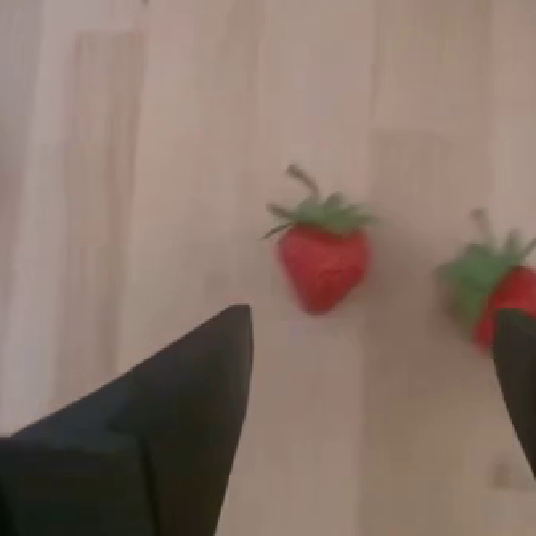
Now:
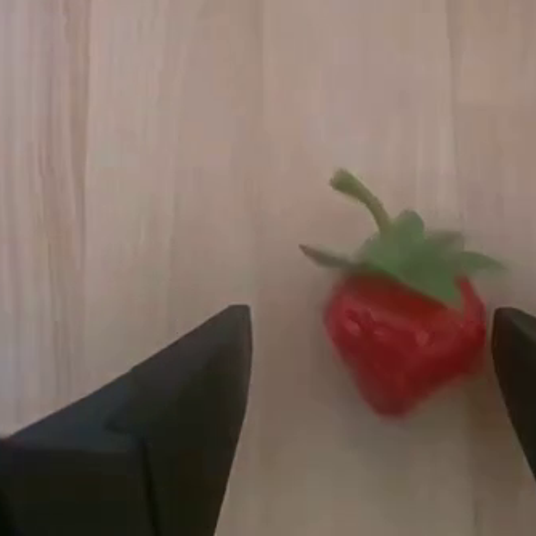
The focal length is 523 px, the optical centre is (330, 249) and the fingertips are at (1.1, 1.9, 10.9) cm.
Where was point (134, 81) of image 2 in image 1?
[170, 105]
